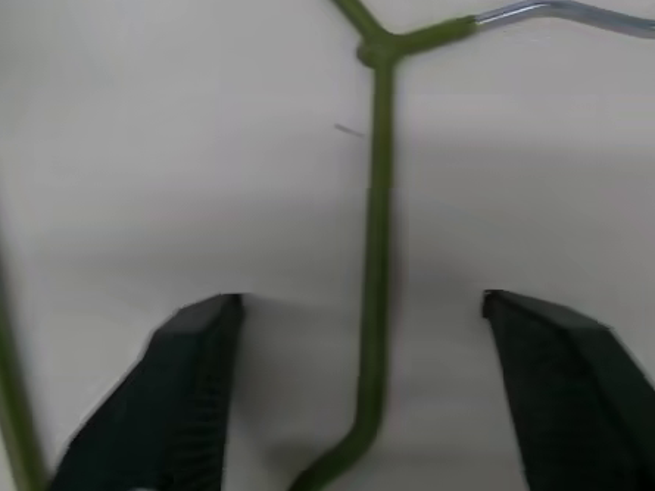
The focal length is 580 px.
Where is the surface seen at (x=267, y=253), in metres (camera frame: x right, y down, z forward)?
(-0.012, 0.002, 0.113)

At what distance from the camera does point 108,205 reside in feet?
0.36

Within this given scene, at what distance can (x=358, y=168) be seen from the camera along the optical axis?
117 millimetres

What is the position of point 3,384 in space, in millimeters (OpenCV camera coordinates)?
(-58, 25, 101)

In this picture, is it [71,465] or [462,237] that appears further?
[462,237]

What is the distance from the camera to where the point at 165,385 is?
0.07m

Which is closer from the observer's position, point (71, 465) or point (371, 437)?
point (71, 465)

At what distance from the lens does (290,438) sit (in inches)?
4.18

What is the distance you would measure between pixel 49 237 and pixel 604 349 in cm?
9.5

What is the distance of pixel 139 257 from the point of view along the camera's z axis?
0.361ft

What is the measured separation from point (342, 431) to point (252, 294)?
0.101ft

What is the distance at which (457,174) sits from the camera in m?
0.12

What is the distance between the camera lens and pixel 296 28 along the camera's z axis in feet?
0.39

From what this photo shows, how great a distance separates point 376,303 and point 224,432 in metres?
0.04

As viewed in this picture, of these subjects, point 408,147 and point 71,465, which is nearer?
point 71,465

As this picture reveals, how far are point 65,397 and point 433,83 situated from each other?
3.74 inches

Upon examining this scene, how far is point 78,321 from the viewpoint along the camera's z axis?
0.11 m

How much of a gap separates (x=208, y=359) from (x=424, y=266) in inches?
2.10

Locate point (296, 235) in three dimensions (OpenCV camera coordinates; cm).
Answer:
(-0.6, -0.2, 11.4)

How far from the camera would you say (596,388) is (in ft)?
0.23

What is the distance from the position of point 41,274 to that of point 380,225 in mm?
65
